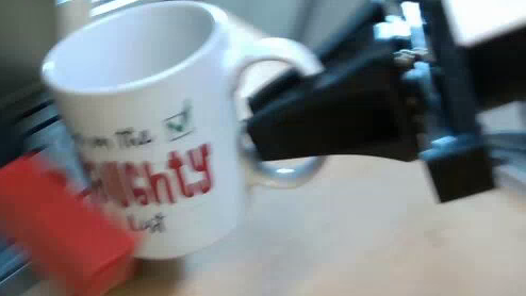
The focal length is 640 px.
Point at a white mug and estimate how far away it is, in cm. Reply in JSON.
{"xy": [146, 137], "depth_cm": 26.8}
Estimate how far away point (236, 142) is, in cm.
29.8
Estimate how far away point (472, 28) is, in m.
0.22
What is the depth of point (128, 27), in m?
0.32
